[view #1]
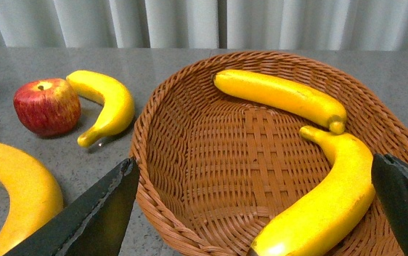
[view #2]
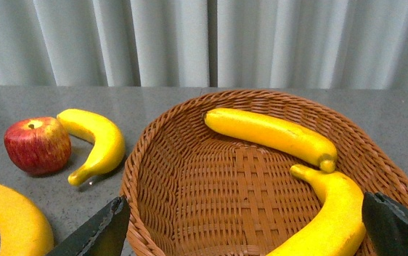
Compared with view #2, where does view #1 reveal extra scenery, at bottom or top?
bottom

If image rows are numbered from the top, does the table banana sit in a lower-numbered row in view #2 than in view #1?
no

